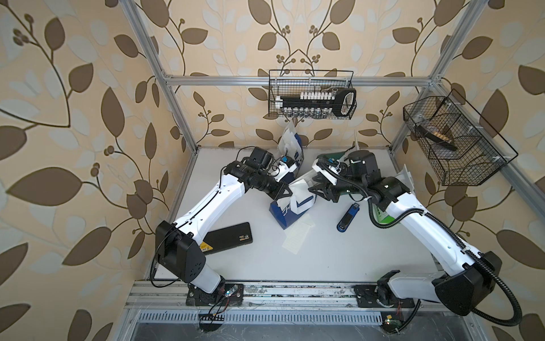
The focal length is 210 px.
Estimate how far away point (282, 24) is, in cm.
78.0
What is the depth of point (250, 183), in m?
0.566
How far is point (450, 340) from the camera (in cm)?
67.9
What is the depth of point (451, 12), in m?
0.758
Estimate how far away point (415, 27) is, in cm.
79.0
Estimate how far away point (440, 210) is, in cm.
89.9
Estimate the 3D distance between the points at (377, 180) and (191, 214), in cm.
48.1
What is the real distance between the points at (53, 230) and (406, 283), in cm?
91.9
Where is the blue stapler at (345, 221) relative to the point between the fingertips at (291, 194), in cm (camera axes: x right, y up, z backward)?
25.2, -14.2, -17.5
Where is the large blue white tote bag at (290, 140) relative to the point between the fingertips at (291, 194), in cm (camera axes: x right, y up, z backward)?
0.5, 23.2, -24.3
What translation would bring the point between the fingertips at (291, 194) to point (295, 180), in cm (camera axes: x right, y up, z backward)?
1.1, 5.2, 1.6
